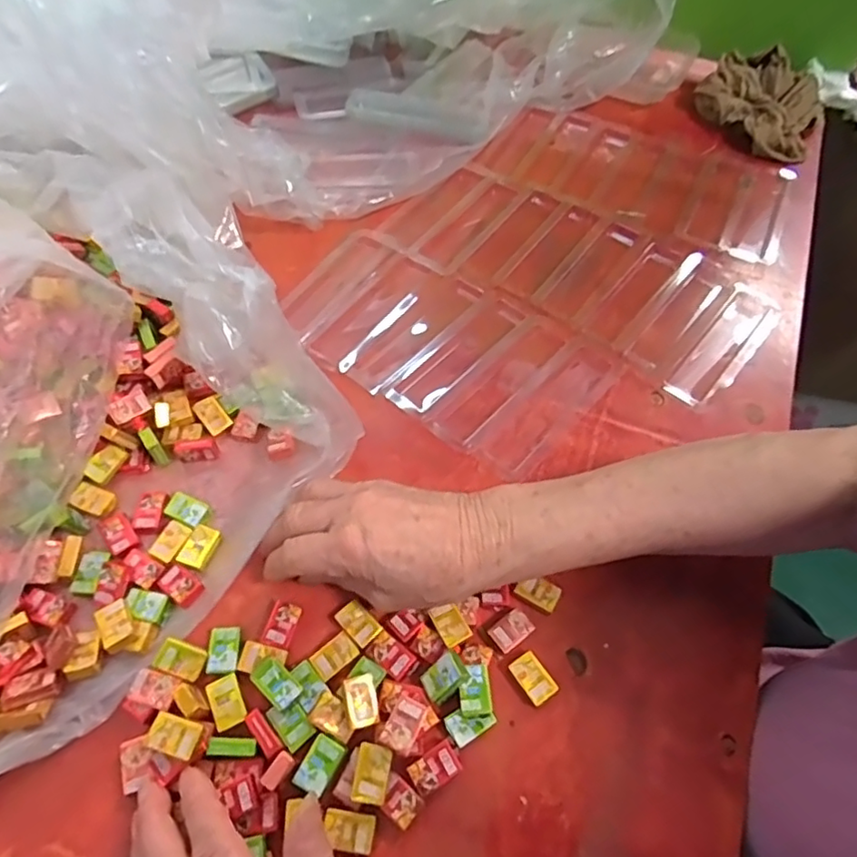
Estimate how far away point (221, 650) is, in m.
0.332
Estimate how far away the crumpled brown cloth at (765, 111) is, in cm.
60.3
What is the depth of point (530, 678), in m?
0.329
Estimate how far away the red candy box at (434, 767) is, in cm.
31.0
